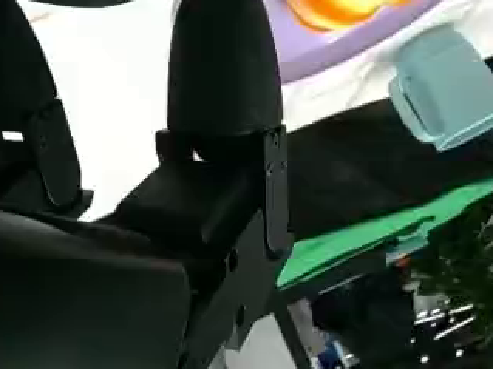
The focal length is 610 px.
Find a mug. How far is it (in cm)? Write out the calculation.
Location: (453, 88)
Opposite edges: (402, 122), (483, 60)
Size in pixels = sqrt((483 - 402)^2 + (122 - 60)^2) = 102 px
Real size: about 9.0 cm
Depth = focal length * real size / size in pixels = 610 * 9.0 / 102 = 53.8 cm
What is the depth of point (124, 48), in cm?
33.0
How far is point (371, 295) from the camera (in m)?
3.439
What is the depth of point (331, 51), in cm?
42.8
